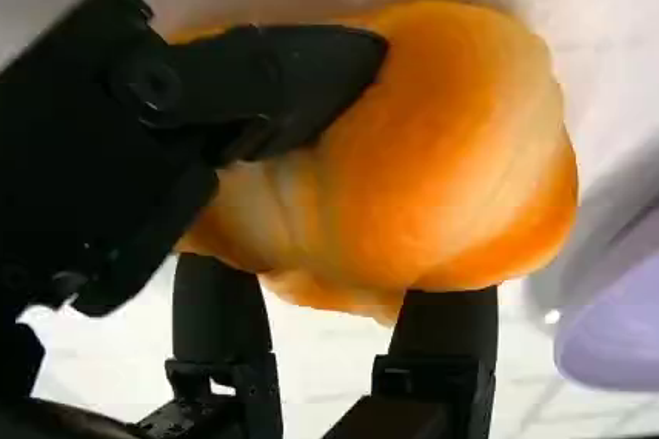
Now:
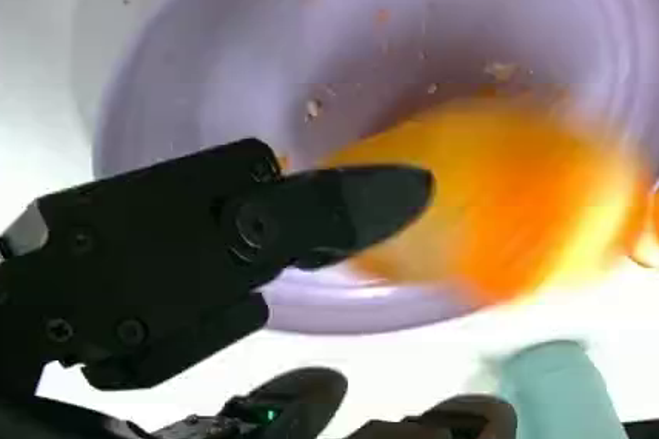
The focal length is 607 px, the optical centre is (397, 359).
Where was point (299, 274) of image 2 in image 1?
[657, 343]
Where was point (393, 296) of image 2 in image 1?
out of view
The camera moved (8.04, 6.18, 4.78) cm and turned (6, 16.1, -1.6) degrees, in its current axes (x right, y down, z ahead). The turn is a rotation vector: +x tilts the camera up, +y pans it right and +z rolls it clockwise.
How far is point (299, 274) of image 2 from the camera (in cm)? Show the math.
Match in image 1: (657, 343)
Lens distortion: small
With the camera's turn undone = (657, 343) rotated by (-6, -16.1, 1.6) degrees = (472, 410)
Shift in x = 472 − 299 = 173 px
Pixels from centre = 472 − 397 = 75 px
Depth = (focal length × move right − pixels from centre × move ahead) ÷ shift = (607 × 8.04 − 75 × 4.78) ÷ 173 = (4880.28 − 358.5) ÷ 173 = 4521.78 ÷ 173 = 26.1 cm
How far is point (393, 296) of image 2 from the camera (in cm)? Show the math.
Match in image 1: out of view, so can't triangulate
Depth by eye ≈ 28.2 cm
